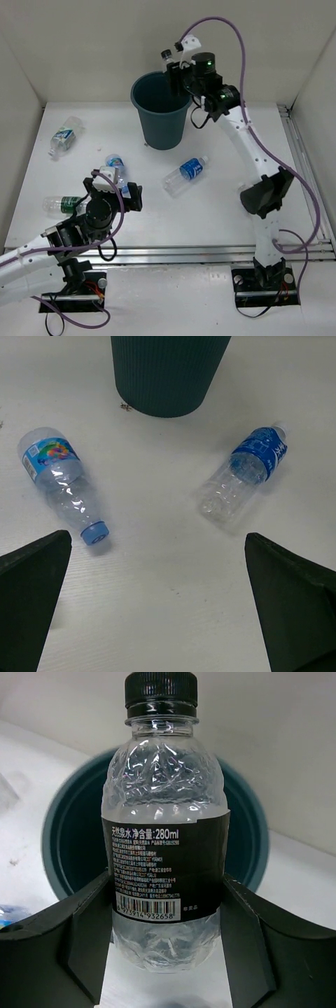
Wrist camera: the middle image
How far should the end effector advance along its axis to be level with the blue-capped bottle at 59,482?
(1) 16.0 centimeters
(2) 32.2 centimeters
1
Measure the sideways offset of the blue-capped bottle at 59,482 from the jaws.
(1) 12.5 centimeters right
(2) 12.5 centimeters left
2
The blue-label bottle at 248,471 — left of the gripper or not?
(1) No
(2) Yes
1
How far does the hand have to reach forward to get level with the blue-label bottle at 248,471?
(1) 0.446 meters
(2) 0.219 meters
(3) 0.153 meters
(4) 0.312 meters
2
